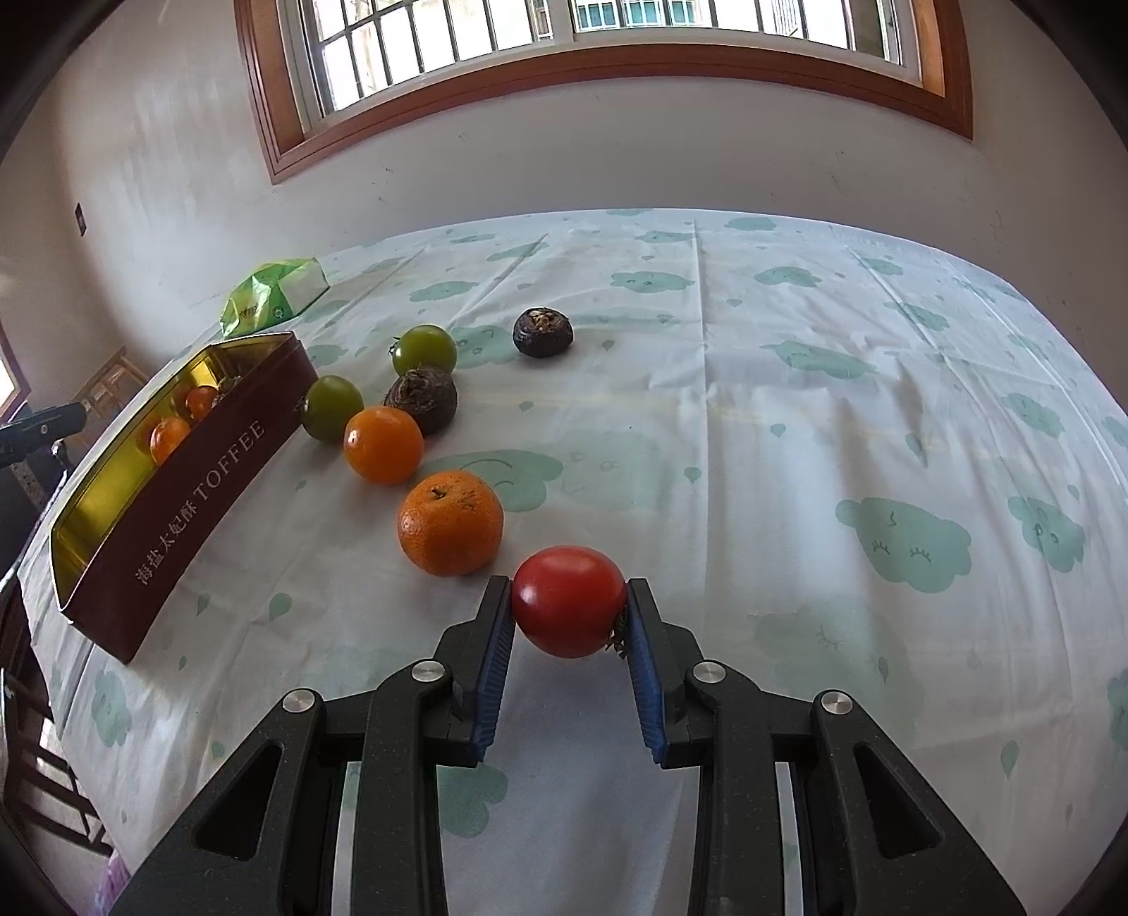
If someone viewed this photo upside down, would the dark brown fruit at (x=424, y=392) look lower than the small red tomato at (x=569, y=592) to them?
Yes.
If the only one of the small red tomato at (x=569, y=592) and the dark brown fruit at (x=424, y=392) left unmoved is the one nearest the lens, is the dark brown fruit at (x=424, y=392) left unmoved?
No.
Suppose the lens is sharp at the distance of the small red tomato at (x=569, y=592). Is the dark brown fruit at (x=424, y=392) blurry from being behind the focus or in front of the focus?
Behind the focus.
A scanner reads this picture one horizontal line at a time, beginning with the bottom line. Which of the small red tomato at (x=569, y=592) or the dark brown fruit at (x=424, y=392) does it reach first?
The small red tomato.
